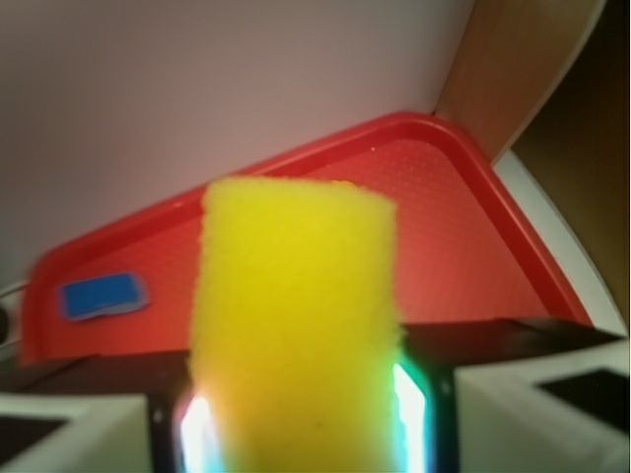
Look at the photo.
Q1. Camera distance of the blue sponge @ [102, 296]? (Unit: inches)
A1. 9.9 inches

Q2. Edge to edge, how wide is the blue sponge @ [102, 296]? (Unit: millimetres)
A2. 32 millimetres

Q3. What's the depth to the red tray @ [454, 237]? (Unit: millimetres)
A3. 249 millimetres

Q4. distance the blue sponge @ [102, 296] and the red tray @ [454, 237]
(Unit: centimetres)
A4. 28.0 centimetres

